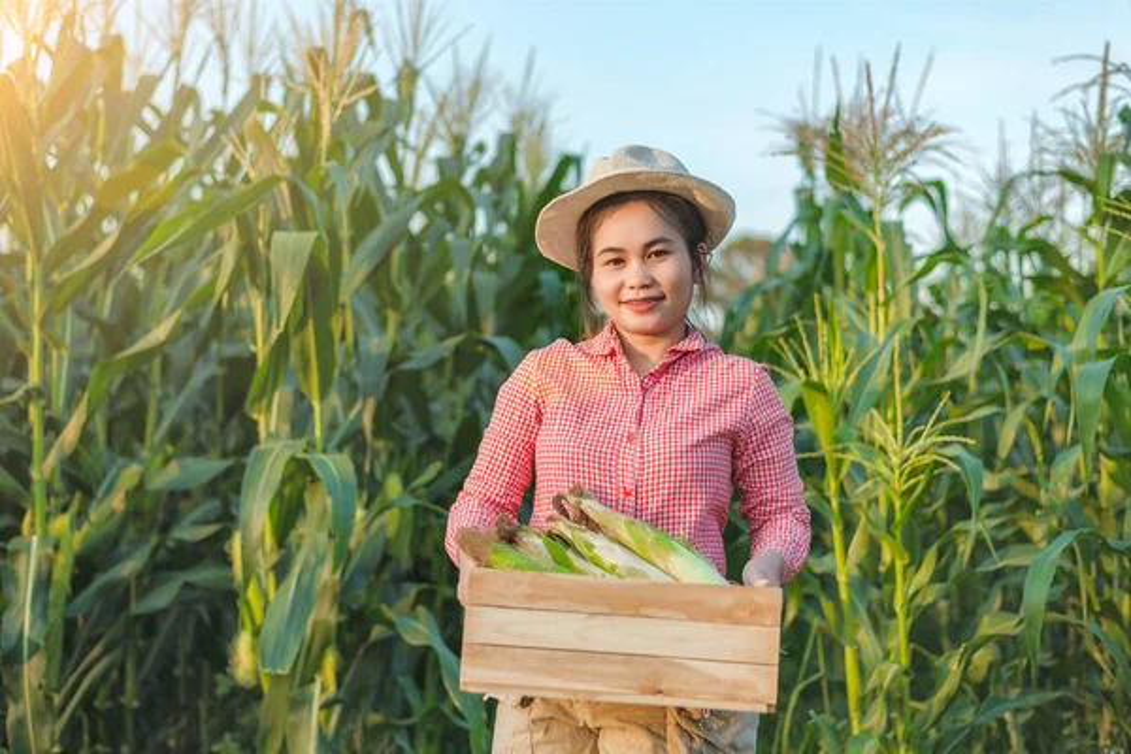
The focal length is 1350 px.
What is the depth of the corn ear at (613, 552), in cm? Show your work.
Edges: (555, 517), (664, 582)
True size ≈ 18.1 cm
Size in the image = √((664 - 555)² + (582 - 517)²) = 127 px
Depth = focal length · true size / size in the image = 1350 · 18.1 / 127 = 192.4 cm
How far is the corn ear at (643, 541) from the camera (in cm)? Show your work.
Edges: (571, 489), (726, 584)
True size ≈ 25.3 cm
Size in the image = √((726 - 571)² + (584 - 489)²) = 182 px
Depth = focal length · true size / size in the image = 1350 · 25.3 / 182 = 187.7 cm
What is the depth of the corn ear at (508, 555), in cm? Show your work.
Edges: (457, 533), (576, 572)
True size ≈ 17.6 cm
Size in the image = √((576 - 457)² + (572 - 533)²) = 125 px
Depth = focal length · true size / size in the image = 1350 · 17.6 / 125 = 190.1 cm
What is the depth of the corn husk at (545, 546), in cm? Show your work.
Edges: (492, 548), (606, 575)
True size ≈ 16.7 cm
Size in the image = √((606 - 492)² + (575 - 548)²) = 117 px
Depth = focal length · true size / size in the image = 1350 · 16.7 / 117 = 192.7 cm
